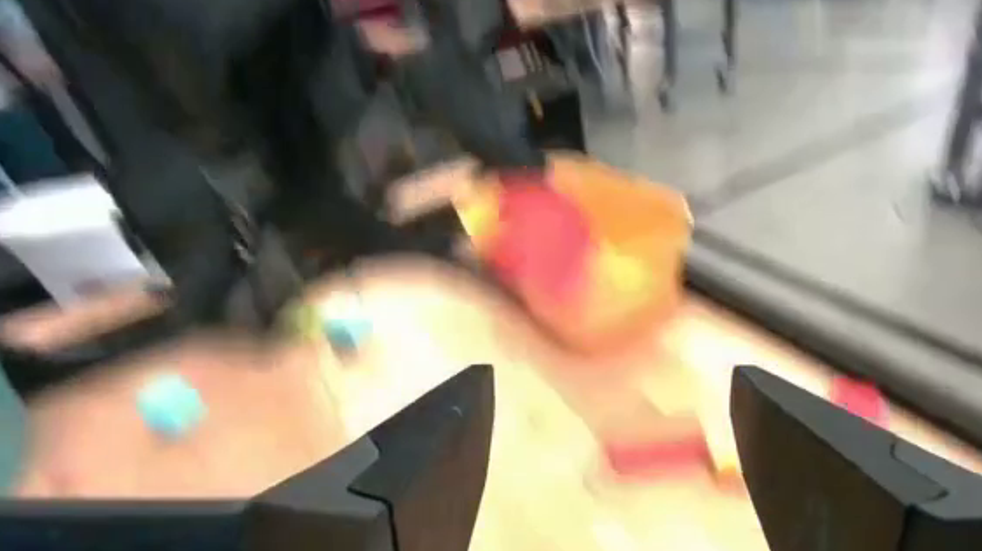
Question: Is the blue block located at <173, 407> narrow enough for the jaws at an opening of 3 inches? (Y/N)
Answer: Y

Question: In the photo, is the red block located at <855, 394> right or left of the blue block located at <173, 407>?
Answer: right

